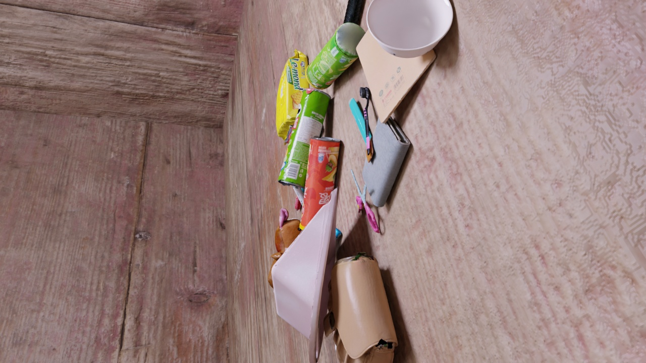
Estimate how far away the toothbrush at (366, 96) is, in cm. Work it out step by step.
Opposite edges: (365, 87), (367, 160)
True span across the view ≈ 13.5 cm
Span in the image = √((367 - 365)² + (160 - 87)²) = 73 px
Focal length ≈ 460 px
Depth = focal length · true span / span in the image = 460 · 13.5 / 73 = 85.1 cm
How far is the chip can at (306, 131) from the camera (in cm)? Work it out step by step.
Opposite edges: (320, 90), (289, 185)
True span across the view ≈ 23.8 cm
Span in the image = √((320 - 289)² + (185 - 90)²) = 100 px
Depth = focal length · true span / span in the image = 460 · 23.8 / 100 = 109.5 cm
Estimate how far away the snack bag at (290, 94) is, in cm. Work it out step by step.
Opposite edges: (306, 56), (278, 135)
True span across the view ≈ 25.0 cm
Span in the image = √((306 - 278)² + (135 - 56)²) = 84 px
Depth = focal length · true span / span in the image = 460 · 25.0 / 84 = 136.9 cm
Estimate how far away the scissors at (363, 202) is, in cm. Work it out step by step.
Opposite edges: (352, 170), (372, 229)
True span across the view ≈ 11.4 cm
Span in the image = √((372 - 352)² + (229 - 170)²) = 62 px
Depth = focal length · true span / span in the image = 460 · 11.4 / 62 = 84.6 cm
